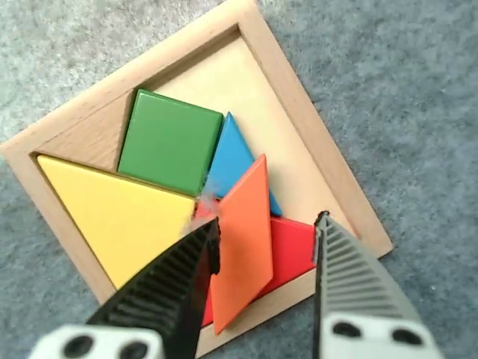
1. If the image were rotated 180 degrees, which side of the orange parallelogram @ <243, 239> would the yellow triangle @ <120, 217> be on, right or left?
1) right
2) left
1
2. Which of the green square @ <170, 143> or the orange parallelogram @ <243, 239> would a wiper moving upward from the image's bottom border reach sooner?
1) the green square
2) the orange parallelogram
2
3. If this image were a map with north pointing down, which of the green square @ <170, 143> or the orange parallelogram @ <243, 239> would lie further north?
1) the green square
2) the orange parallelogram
2
